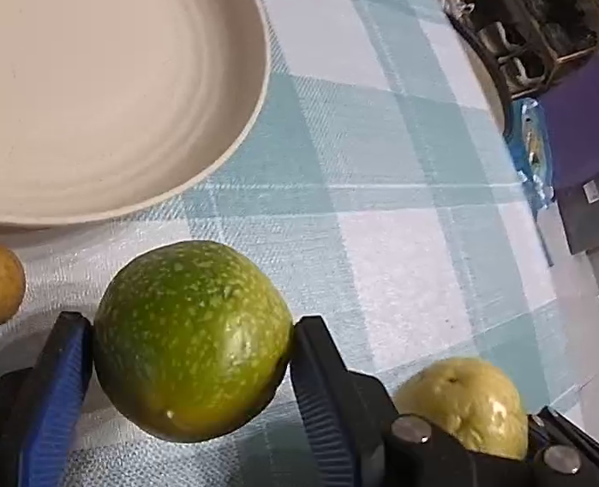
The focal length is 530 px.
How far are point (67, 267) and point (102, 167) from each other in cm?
4.2

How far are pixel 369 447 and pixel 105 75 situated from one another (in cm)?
18.8

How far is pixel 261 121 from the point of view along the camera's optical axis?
0.256 meters

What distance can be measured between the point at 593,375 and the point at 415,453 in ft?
6.194

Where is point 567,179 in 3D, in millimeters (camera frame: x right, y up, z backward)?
(928, 189, -1628)

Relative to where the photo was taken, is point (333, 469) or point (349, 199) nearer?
point (333, 469)

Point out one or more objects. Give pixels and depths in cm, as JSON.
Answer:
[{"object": "green citrus fruit", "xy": [193, 349], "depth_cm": 10.7}, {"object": "empty cream plate", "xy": [13, 27], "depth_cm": 18.5}]

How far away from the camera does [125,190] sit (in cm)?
18.6

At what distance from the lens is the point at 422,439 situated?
0.083m

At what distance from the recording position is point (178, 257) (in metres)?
0.119

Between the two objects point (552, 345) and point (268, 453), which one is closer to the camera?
point (268, 453)

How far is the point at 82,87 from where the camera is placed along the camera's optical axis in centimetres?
19.8

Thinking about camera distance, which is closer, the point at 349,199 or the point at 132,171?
the point at 132,171

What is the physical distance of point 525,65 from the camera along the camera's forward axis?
1.670 meters

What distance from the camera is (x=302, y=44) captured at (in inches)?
11.80

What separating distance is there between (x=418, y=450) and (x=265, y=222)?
0.166 metres

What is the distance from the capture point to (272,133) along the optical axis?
258 millimetres

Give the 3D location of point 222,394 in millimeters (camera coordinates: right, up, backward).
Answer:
(-15, -32, -108)
